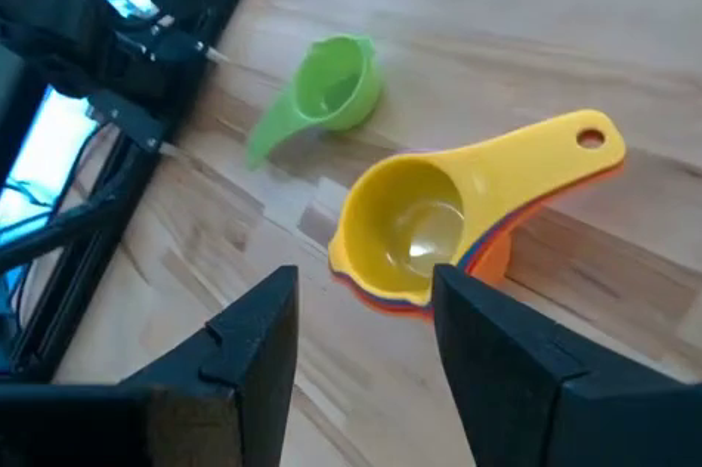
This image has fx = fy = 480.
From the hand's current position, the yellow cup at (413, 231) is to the right.
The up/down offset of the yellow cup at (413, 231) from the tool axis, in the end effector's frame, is 5.2 cm down.
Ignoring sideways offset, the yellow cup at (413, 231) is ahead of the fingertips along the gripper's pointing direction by 14.6 cm.
